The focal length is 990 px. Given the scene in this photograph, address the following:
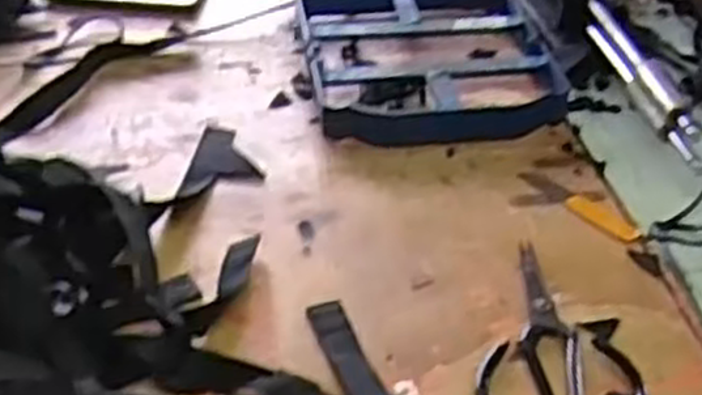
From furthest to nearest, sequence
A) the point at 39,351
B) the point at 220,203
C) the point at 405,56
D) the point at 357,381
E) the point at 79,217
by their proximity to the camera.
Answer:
the point at 405,56
the point at 220,203
the point at 79,217
the point at 357,381
the point at 39,351

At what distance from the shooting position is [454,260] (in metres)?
0.717

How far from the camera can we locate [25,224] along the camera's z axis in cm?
59.7

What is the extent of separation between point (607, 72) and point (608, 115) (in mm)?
58

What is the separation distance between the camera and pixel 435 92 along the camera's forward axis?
0.854 meters

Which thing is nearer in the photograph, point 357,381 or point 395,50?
point 357,381

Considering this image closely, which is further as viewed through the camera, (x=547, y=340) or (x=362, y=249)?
(x=362, y=249)

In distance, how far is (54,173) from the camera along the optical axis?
2.216 ft

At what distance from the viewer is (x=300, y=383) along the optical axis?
0.624 m

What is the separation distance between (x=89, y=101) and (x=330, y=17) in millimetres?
249

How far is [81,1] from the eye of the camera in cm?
103.2

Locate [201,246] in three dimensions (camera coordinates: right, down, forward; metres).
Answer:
(-0.110, 0.036, 0.735)

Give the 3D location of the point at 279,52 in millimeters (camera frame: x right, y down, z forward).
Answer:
(-69, -139, 954)

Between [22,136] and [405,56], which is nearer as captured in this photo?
[22,136]

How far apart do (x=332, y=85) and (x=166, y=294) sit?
28.4cm

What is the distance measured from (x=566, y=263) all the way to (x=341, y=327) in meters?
0.181

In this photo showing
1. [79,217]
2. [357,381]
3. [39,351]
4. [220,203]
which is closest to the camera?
[39,351]

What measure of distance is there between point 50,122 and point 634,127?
503 millimetres

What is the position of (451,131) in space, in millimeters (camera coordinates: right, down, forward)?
(87, -57, 848)

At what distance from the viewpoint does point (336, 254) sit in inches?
28.52

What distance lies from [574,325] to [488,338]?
6.1 centimetres

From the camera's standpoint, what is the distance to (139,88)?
90.1 centimetres

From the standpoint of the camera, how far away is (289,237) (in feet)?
2.428
